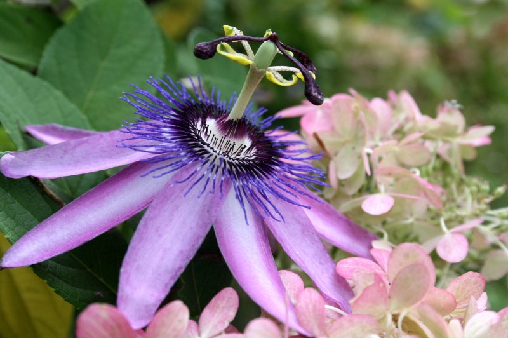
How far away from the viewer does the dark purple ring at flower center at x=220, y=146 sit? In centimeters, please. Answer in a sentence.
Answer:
From where the picture was taken, the dark purple ring at flower center at x=220, y=146 is about 23cm away.
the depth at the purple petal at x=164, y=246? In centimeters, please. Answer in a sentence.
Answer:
The camera is separated from the purple petal at x=164, y=246 by 19cm.
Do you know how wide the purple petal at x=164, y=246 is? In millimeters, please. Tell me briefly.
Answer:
In reality, the purple petal at x=164, y=246 is 14mm wide.
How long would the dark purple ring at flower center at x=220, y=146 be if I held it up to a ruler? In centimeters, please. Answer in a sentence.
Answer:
The span of the dark purple ring at flower center at x=220, y=146 along its longest direction is 6cm.
